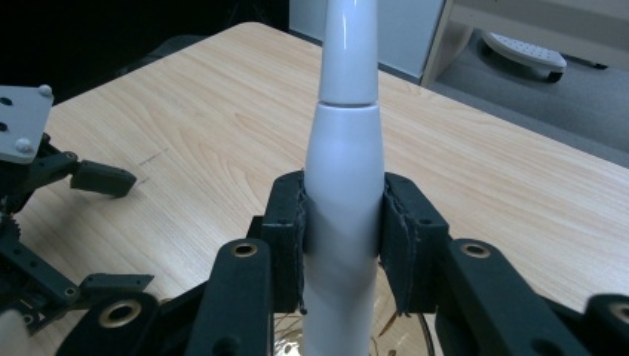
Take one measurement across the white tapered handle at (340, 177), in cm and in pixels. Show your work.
Physical size ≈ 2.3 cm
Edges: (304, 177), (383, 178)
Size in the image = √((383 - 304)² + (178 - 177)²) = 79 px
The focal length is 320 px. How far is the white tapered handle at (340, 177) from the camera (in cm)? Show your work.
Distance from the camera = focal length · physical size / size in the image = 320 · 2.3 / 79 = 9.3 cm
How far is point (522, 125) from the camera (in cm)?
128.4
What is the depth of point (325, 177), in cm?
9.0
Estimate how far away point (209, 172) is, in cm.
28.4
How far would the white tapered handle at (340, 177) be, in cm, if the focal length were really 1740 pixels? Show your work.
Distance from the camera = focal length · physical size / size in the image = 1740 · 2.3 / 79 = 50.7 cm
